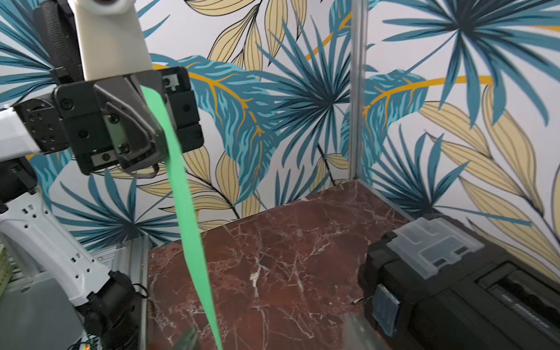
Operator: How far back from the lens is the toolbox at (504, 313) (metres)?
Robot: About 0.369 m from the camera.
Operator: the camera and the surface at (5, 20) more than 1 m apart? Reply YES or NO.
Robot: NO.
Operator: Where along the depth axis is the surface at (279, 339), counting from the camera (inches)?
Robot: Maybe 21.7 in.
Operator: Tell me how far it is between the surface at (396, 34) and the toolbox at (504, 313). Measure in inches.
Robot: They're about 24.1 in apart.
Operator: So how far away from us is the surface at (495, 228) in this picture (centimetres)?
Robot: It's 61.5 cm away.
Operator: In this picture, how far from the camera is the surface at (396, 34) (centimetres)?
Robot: The camera is 71.7 cm from the surface at (396, 34).
